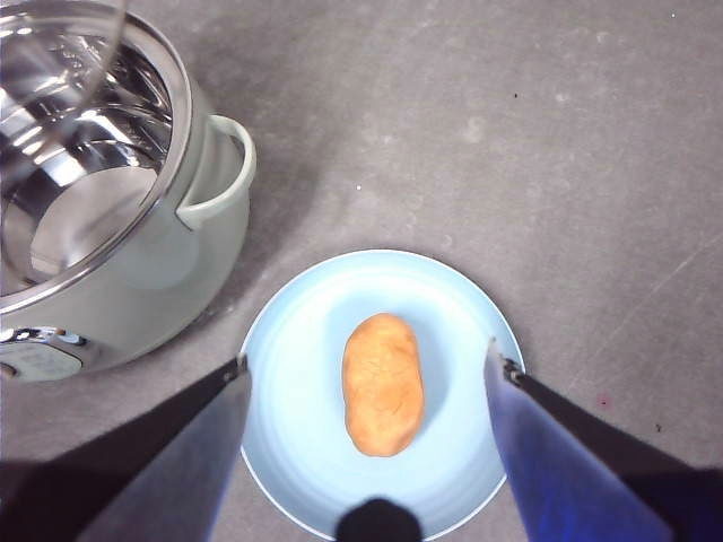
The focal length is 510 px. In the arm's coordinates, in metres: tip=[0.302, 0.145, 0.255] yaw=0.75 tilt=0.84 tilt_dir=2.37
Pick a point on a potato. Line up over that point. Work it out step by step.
Potato: pixel (380, 372)
Going straight down, the gripper lands at: (382, 458)
Gap right in the image ≈ -0.002 m
Gap up in the image ≈ 0.048 m
Image right, in the arm's axes = (cos(yaw), sin(yaw)) = (cos(0.75), sin(0.75)) = (0.732, 0.682)
Image up, in the arm's axes = (-sin(yaw), cos(yaw)) = (-0.682, 0.732)
Move = gap right * image right + gap up * image up = -0.002 * (0.732, 0.682) + 0.048 * (-0.682, 0.732) = (-0.034, 0.034) m
Goal = tip + move = (0.302, 0.145) + (-0.034, 0.034) = (0.268, 0.179) m
Length of the move = sqrt((-0.034)^2 + 0.034^2) = 0.048 m
Lined up to begin with (within 0.02 m)? 0.048 >= 0.02, so no
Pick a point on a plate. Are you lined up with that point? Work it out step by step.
Plate: pixel (302, 457)
Going straight down, the gripper lands at: (382, 458)
Gap right in the image ≈ -0.055 m
Gap up in the image ≈ 0.004 m
Image right, in the arm's axes = (cos(yaw), sin(yaw)) = (cos(0.75), sin(0.75)) = (0.732, 0.682)
Image up, in the arm's axes = (-sin(yaw), cos(yaw)) = (-0.682, 0.732)
Move = gap right * image right + gap up * image up = -0.055 * (0.732, 0.682) + 0.004 * (-0.682, 0.732) = (-0.043, -0.035) m
Goal = tip + move = (0.302, 0.145) + (-0.043, -0.035) = (0.259, 0.110) m
Length of the move = sqrt((-0.043)^2 + (-0.035)^2) = 0.055 m
Lined up (within 0.02 m)? 0.055 >= 0.02, so no
